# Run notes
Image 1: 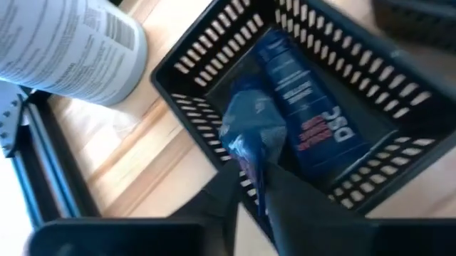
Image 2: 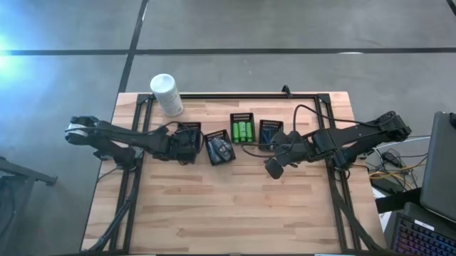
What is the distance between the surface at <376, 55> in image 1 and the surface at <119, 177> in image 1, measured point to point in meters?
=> about 0.246 metres
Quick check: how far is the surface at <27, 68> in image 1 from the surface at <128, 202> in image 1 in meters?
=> about 0.144 metres
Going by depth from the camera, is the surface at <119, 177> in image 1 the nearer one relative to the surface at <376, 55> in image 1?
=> no
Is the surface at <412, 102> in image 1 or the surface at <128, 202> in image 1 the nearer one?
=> the surface at <412, 102> in image 1
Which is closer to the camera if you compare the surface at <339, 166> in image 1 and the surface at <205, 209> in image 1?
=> the surface at <205, 209> in image 1
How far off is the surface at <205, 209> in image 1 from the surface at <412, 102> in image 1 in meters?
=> about 0.126 metres
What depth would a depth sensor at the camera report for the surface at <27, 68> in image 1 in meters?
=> about 0.171 metres
